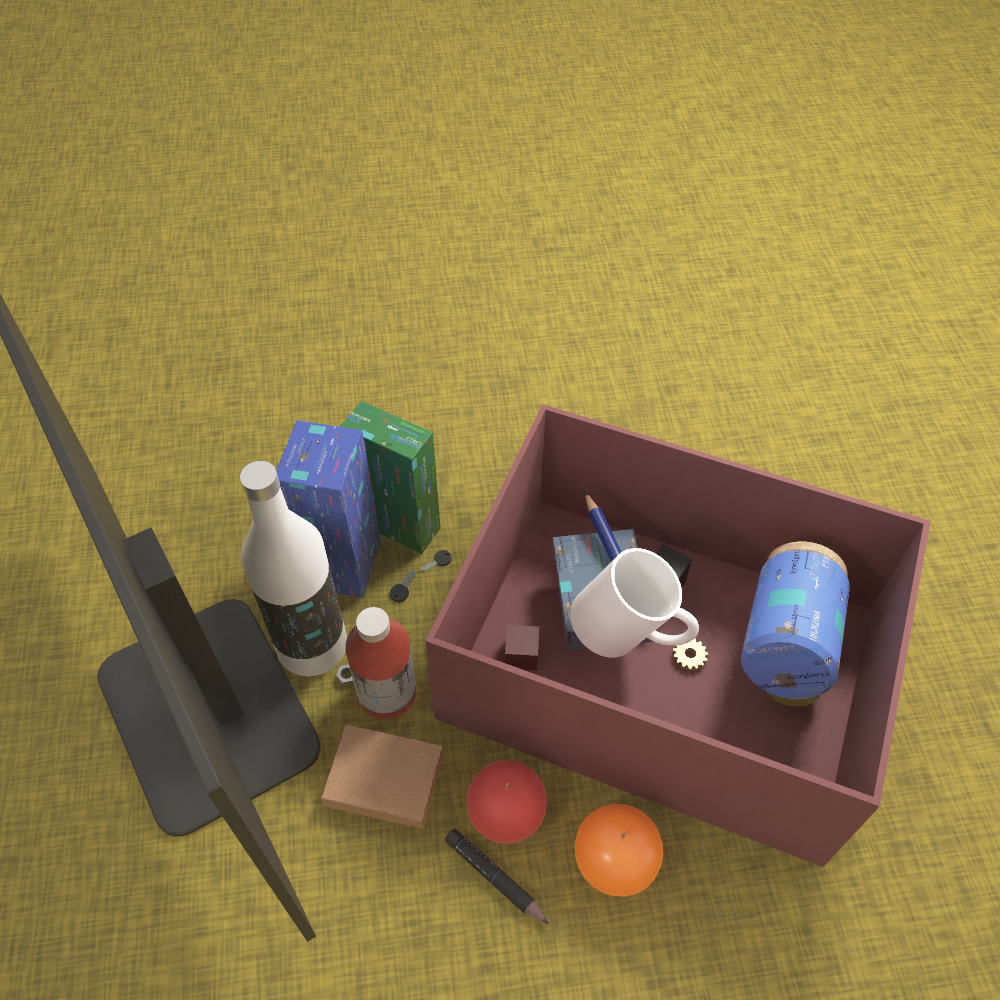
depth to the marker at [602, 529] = 104.1cm.
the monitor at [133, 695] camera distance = 103.0cm.
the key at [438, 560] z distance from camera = 113.5cm.
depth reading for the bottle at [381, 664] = 93.8cm.
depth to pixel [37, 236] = 146.3cm.
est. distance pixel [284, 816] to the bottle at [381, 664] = 18.3cm.
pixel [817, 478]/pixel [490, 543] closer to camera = Pixel [490, 543].
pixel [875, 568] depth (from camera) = 104.4cm.
